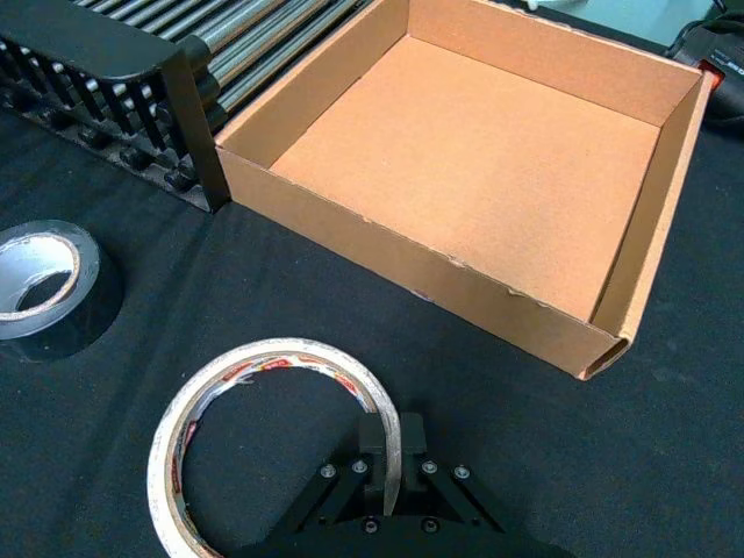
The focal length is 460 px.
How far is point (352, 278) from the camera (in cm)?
22.4
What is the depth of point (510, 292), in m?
0.18
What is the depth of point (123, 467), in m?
0.17
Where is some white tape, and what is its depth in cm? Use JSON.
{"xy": [236, 366], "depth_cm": 19.1}
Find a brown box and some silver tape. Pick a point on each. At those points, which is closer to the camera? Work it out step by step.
Brown box: pixel (489, 154), depth ~ 27.3 cm
Silver tape: pixel (61, 324), depth ~ 18.4 cm
Compare the depths: 18.4 < 27.3
Closer: silver tape
